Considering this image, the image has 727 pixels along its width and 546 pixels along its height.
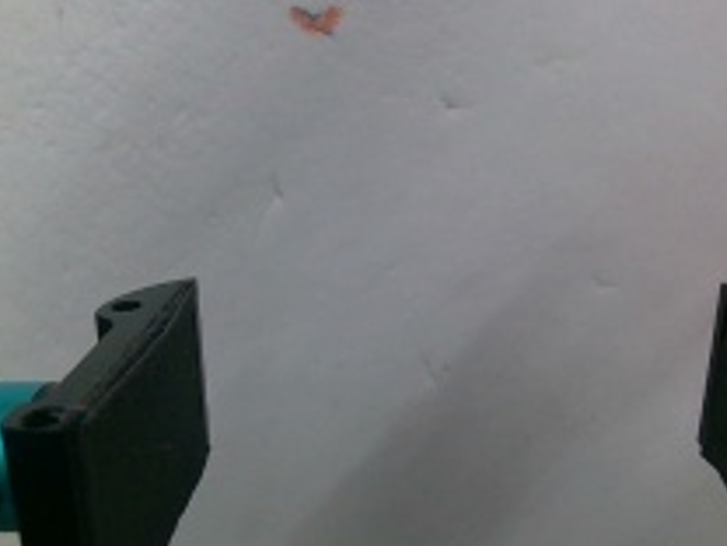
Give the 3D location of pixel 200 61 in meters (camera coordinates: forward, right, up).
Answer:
(0.142, -0.030, 0.039)

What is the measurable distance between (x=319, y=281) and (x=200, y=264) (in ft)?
0.075

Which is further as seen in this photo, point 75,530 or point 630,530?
point 630,530

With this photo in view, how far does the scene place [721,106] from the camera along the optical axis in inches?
5.27

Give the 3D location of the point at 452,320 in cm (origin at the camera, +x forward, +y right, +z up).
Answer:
(14.1, 1.7, -0.9)

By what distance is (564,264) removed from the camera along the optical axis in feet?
0.454

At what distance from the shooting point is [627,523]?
142 millimetres

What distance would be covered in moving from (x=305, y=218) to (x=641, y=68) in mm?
66

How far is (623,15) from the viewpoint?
5.28 inches

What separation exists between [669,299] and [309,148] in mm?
72

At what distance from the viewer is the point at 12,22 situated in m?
0.145

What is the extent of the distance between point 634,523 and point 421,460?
0.139 ft

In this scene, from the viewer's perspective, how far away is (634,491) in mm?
141

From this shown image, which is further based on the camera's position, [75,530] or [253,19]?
[253,19]

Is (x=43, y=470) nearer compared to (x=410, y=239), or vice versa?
(x=43, y=470)

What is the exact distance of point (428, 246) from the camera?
0.140 meters

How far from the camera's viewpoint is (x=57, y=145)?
14.6 centimetres

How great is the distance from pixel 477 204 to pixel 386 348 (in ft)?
0.104

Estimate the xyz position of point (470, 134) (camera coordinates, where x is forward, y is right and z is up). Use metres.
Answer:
(0.138, 0.019, 0.025)

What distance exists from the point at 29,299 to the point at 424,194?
79mm

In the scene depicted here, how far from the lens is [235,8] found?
14.0 centimetres
